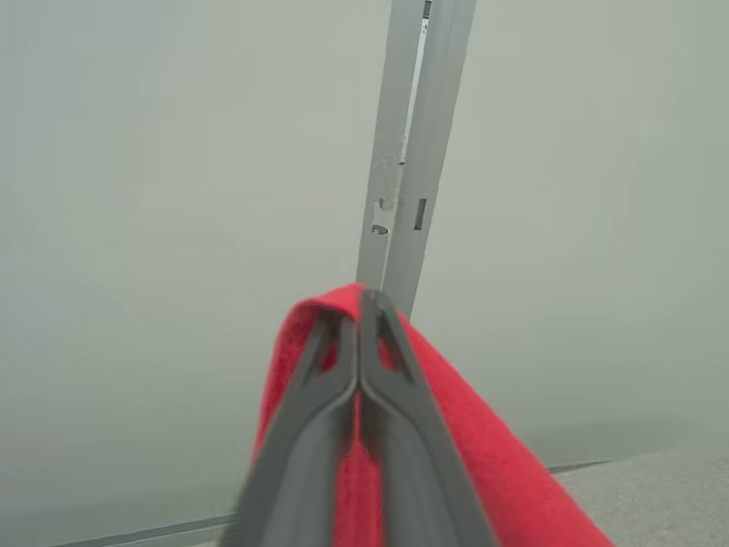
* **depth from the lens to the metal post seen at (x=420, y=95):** 48.5 centimetres
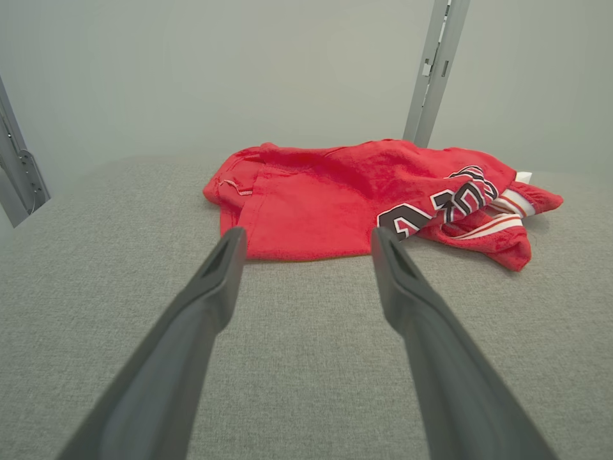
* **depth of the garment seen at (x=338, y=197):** 35.3 centimetres
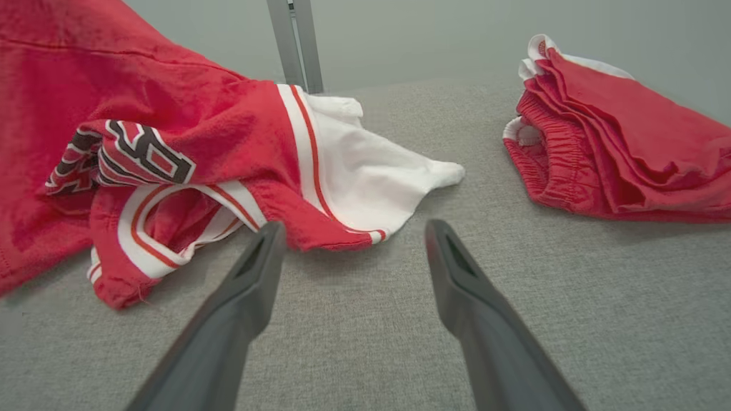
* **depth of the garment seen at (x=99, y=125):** 17.8 centimetres
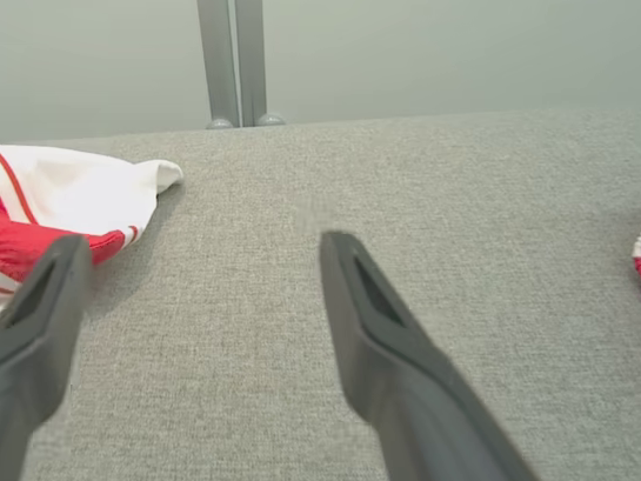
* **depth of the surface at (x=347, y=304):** 9.2 centimetres
